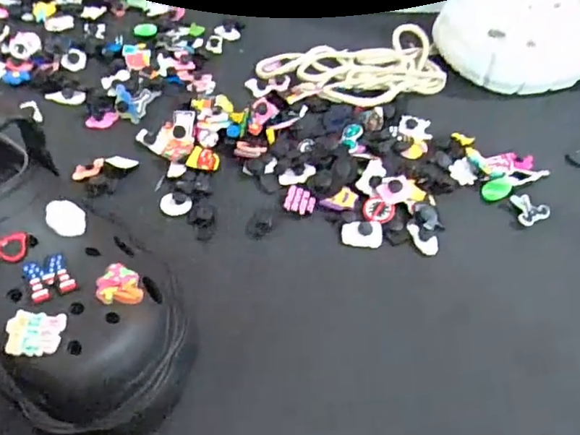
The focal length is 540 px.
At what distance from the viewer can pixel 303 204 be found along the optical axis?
16.99 inches

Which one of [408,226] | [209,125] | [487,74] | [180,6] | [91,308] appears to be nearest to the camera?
[91,308]

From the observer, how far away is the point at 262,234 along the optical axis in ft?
1.393

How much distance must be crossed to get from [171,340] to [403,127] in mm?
303

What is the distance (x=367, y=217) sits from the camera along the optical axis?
430mm

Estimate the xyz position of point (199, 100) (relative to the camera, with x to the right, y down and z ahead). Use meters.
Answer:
(-0.085, -0.109, 0.503)

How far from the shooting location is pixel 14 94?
514 mm

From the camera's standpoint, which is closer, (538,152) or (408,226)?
(408,226)

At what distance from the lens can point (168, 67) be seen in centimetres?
54.0

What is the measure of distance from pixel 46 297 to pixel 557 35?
1.629 ft

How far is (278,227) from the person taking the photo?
0.428m

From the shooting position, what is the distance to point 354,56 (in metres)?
0.572

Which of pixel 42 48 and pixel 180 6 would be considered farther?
pixel 180 6

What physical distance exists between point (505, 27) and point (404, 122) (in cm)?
13.0

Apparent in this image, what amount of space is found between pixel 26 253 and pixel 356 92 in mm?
347

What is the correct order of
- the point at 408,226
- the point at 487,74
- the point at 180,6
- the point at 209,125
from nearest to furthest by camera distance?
the point at 408,226, the point at 209,125, the point at 487,74, the point at 180,6

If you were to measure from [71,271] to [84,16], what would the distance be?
41.5cm

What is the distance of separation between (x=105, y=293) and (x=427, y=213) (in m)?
0.255

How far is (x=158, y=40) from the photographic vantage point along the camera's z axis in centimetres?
57.4

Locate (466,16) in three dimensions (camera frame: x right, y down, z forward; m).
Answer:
(0.174, -0.198, 0.529)

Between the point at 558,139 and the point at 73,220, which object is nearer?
the point at 73,220

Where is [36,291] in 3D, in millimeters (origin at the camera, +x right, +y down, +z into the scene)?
(-134, 39, 285)

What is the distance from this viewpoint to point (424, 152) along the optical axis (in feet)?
1.591
